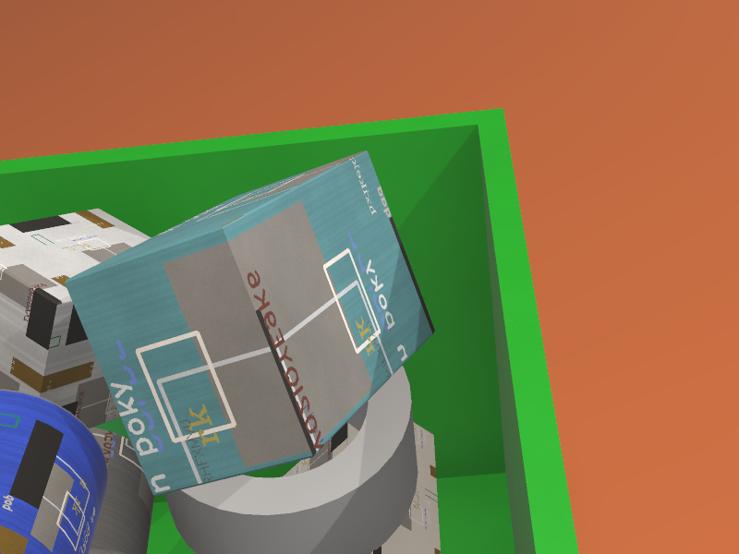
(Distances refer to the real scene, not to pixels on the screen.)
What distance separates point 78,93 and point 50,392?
670 millimetres

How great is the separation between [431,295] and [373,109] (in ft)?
1.464

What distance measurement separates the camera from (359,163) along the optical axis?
0.536m

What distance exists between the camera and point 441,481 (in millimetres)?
715

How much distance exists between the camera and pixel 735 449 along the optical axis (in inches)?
28.03

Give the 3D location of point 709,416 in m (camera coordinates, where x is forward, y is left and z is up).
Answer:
(0.734, -0.190, -0.078)

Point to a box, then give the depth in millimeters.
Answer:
(254, 325), 431 millimeters

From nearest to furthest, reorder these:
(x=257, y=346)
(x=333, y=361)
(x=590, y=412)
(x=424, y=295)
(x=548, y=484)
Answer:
(x=548, y=484)
(x=257, y=346)
(x=333, y=361)
(x=424, y=295)
(x=590, y=412)

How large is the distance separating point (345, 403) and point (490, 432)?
24.4cm

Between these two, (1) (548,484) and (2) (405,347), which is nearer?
(1) (548,484)

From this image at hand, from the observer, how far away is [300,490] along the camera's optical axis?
525 millimetres

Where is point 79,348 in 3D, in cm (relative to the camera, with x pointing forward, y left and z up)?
(52.9, 11.6, -2.9)

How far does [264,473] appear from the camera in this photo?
28.12 inches

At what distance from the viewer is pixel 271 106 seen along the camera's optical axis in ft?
3.573

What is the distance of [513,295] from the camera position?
1.588ft

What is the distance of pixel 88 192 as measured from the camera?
0.608m

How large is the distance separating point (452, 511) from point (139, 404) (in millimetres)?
282
